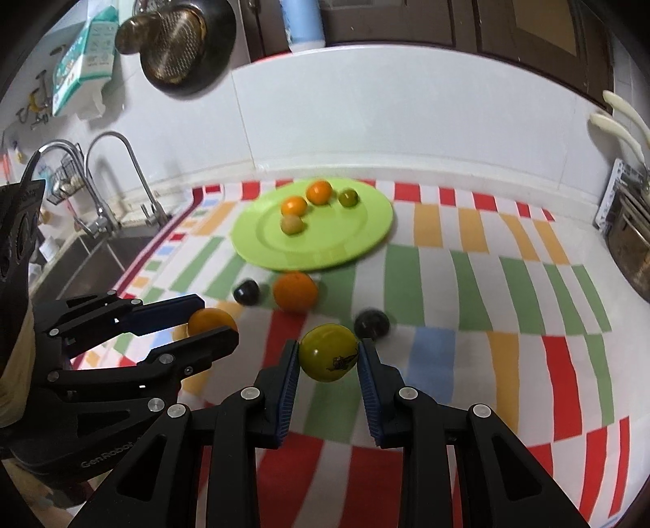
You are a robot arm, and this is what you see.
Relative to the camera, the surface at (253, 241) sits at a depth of 31 cm.
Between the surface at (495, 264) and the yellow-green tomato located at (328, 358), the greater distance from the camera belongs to the surface at (495, 264).
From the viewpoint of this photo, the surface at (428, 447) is 5 cm away.
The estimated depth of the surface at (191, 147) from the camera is 41 cm.
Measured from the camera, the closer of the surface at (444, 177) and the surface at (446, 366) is the surface at (446, 366).
